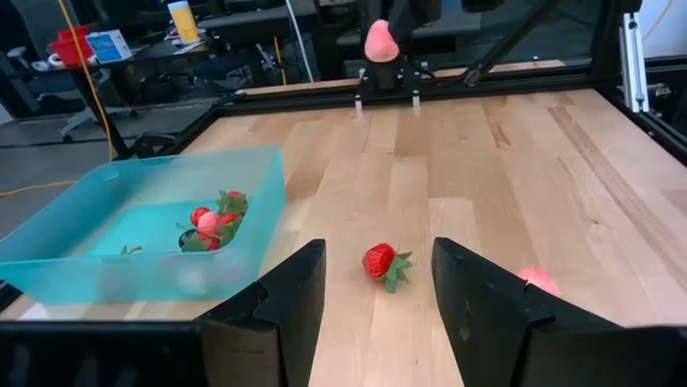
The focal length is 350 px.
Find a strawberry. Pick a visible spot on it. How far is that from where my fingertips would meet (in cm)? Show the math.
Where the fingertips would meet: at (378, 257), depth ~ 11.0 cm
Strawberry: at (384, 263), depth ~ 30.5 cm
Forward = object depth - fingertip depth = 30.5 - 11.0 = 19.5 cm
Right of the fingertips ~ 2.3 cm
Down from the fingertips ~ 3.9 cm
Total distance = sqrt(forward**2 + right**2 + down**2) = sqrt(19.5**2 + 2.3**2 + 3.9**2) = 20.0 cm
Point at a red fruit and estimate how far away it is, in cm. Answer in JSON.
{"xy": [201, 210], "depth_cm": 41.6}
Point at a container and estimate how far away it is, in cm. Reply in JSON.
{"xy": [120, 210], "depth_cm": 49.0}
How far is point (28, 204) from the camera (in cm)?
252.1
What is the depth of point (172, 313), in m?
0.32
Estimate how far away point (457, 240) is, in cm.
34.4
